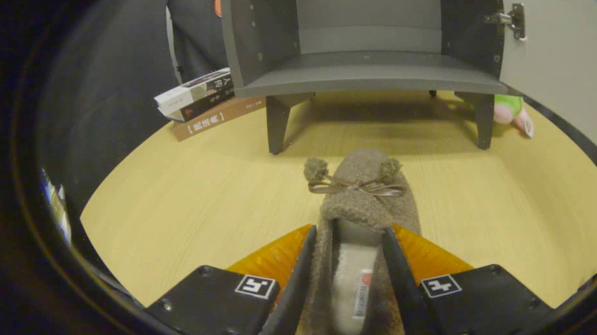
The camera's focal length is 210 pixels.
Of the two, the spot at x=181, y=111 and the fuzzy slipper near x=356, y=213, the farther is the spot at x=181, y=111.
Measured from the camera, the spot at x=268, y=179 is 282 millimeters away.
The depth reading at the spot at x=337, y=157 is 288 millimeters.
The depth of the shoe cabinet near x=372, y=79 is 188 millimeters.
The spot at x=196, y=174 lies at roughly 325 millimeters from the camera.
